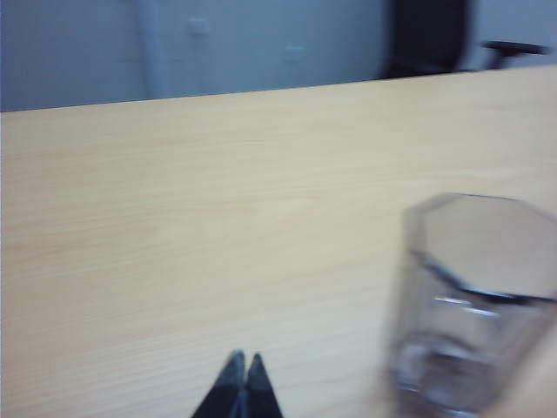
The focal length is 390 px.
Question: how much further forward from the jaw tips to the mug at (473,301)
Answer: About 0.056 metres.

Question: Would you say the mug at (473,301) is left or right of the gripper?
Answer: Right.

